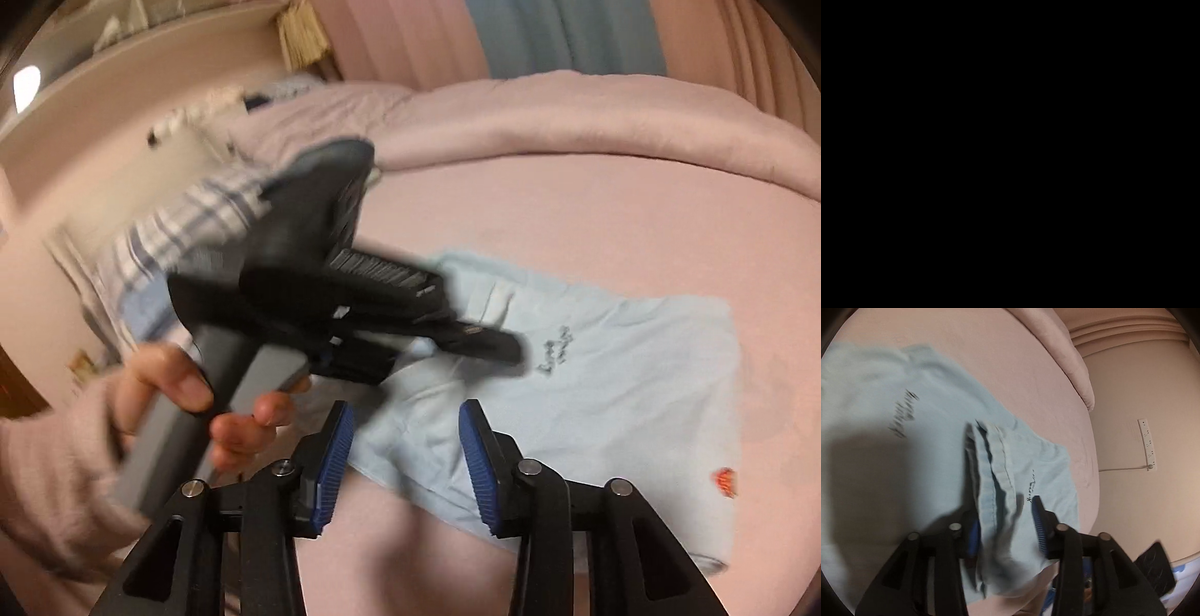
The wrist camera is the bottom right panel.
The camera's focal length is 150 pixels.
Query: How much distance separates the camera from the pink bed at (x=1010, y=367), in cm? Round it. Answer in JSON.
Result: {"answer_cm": 20}
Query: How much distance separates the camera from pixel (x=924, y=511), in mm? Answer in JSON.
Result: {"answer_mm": 86}
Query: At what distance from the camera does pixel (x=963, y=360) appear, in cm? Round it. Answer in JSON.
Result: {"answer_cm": 13}
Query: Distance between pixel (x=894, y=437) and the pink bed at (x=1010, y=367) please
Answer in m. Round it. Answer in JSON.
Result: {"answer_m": 0.20}
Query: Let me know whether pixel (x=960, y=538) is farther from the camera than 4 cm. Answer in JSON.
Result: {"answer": true}
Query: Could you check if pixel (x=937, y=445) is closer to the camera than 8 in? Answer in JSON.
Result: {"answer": true}
